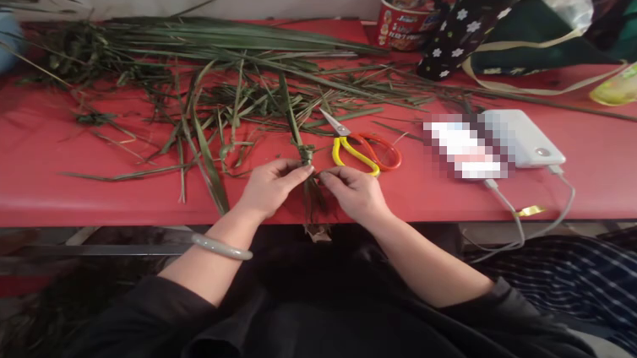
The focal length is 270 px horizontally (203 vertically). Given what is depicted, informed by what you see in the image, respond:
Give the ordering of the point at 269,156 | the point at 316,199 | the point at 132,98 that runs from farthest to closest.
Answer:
the point at 132,98
the point at 269,156
the point at 316,199

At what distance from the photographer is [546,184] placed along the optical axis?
447 millimetres

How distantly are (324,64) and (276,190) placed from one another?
44.0 cm

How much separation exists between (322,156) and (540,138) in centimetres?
34.6

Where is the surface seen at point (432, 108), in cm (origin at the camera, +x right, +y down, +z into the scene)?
(20.8, -17.4, 52.6)

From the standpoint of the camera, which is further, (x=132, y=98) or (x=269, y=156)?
(x=132, y=98)

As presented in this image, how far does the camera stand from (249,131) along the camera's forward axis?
441mm

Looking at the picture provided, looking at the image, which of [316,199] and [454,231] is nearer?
[316,199]

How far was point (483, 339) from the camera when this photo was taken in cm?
20.7

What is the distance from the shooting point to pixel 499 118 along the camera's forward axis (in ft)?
1.54

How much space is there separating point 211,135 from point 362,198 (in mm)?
280

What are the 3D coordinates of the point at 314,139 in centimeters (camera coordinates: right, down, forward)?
(-0.9, -8.6, 43.9)

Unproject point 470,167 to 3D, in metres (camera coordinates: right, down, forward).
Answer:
(0.234, -0.023, 0.448)

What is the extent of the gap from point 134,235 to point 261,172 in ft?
3.18

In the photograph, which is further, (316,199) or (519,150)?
(519,150)

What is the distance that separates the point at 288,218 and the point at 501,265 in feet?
2.24

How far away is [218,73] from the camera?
0.50 meters

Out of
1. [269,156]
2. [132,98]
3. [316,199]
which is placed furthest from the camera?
[132,98]

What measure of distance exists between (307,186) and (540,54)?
55.7 cm

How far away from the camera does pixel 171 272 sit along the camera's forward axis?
0.26 meters

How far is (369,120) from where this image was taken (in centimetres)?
48.3

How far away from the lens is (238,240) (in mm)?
299

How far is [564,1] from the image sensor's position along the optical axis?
0.48 meters
